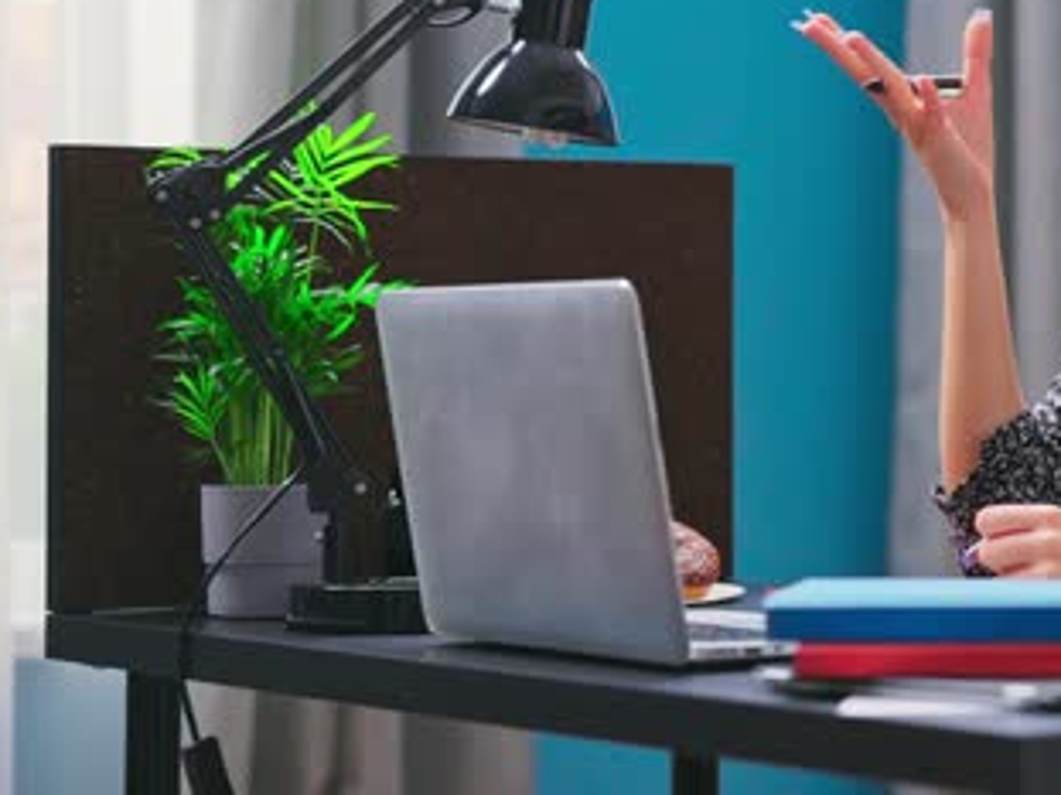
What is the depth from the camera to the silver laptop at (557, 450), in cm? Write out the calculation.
Edge pixels: (379, 298), (787, 654)
Actual size across the view ≈ 39.0 cm
Apparent size = √((787 − 379)² + (654 − 298)²) = 541 px
Focal length ≈ 3960 px
Distance = focal length × actual size / apparent size = 3960 × 39.0 / 541 = 285.5 cm
